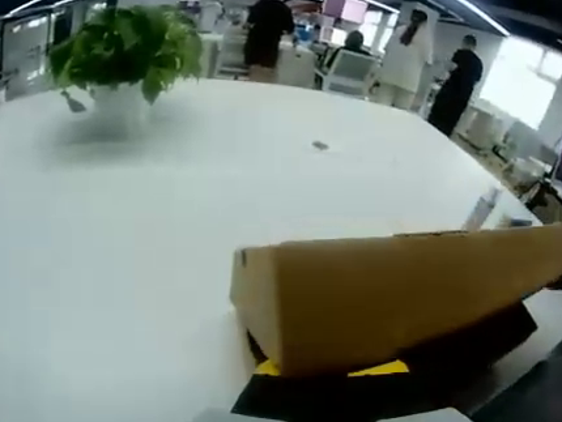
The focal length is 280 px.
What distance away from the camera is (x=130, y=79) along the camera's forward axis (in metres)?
0.428

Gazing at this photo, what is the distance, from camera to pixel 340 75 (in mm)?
2464

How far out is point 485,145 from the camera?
367.4cm

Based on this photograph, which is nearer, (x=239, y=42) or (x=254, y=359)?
(x=254, y=359)

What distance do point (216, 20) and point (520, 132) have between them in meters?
5.862

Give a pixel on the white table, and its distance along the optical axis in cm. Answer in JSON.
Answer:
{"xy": [101, 252], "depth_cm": 30.2}

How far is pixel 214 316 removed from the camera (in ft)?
0.879

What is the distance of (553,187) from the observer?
59.2 centimetres

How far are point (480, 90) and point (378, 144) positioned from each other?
5173mm

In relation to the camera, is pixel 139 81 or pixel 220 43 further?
pixel 220 43

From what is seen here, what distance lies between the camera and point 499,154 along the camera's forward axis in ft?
11.744

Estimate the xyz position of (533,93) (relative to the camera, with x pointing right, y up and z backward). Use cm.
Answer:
(417.5, 217.0, -289.2)

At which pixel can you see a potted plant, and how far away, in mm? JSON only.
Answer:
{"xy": [127, 50], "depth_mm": 393}

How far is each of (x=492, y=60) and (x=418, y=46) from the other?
3.267 metres

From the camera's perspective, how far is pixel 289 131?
68.0 cm

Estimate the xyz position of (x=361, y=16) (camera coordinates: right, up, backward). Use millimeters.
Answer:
(885, 2516, -2776)

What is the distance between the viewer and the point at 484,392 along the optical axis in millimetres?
205

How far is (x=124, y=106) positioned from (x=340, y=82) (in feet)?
8.078
